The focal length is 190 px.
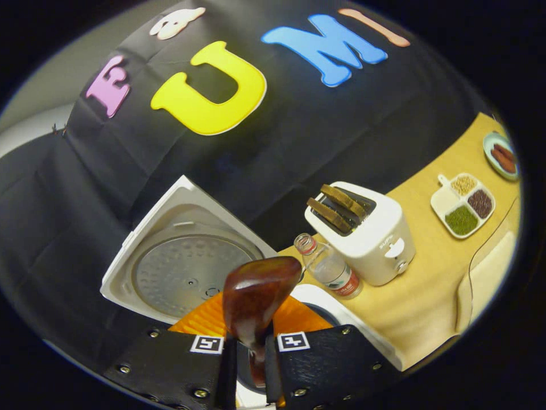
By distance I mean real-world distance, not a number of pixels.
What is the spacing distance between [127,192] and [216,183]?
384 millimetres

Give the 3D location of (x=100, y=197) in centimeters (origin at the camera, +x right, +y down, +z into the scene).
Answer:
(-72.0, -4.2, 51.4)

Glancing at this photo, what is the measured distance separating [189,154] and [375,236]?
517 millimetres

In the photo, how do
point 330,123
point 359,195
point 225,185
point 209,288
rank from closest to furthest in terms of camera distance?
point 209,288, point 359,195, point 330,123, point 225,185

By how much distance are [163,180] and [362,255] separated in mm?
600

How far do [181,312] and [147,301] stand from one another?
0.174 ft

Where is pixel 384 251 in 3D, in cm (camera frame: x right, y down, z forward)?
(16.8, 7.6, 22.7)

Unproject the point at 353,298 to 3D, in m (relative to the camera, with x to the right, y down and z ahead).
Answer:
(0.175, 0.214, 0.307)

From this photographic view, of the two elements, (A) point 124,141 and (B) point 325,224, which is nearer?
(B) point 325,224

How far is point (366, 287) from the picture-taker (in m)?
0.308

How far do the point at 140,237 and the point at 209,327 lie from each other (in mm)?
128

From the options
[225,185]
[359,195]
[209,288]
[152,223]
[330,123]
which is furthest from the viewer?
[225,185]

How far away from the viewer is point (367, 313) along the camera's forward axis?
0.257 m

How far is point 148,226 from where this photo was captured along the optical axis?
0.145 metres

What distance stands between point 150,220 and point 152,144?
1.569ft

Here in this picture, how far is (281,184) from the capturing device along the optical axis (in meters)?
0.527

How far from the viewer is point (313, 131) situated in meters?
0.446

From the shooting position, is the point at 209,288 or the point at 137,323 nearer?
the point at 209,288

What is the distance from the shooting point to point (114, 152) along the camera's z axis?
47.9cm

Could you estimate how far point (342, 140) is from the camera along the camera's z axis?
45.0cm

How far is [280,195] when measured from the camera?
54.8 cm

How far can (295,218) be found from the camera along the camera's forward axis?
1.962 feet

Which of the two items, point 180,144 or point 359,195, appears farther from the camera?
point 180,144
